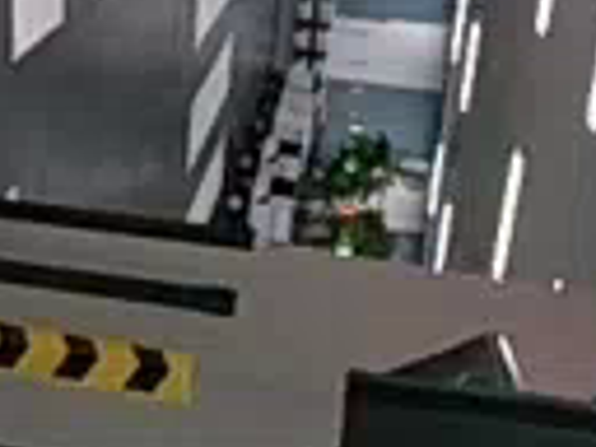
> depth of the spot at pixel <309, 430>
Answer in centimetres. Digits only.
265.1
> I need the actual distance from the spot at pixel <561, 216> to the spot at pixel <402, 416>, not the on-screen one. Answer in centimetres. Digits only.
574.2
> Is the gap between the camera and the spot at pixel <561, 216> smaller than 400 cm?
no
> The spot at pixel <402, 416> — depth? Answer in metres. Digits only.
1.861
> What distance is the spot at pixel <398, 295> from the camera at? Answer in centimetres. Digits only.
313.9
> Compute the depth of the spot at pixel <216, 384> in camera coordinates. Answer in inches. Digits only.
104.1
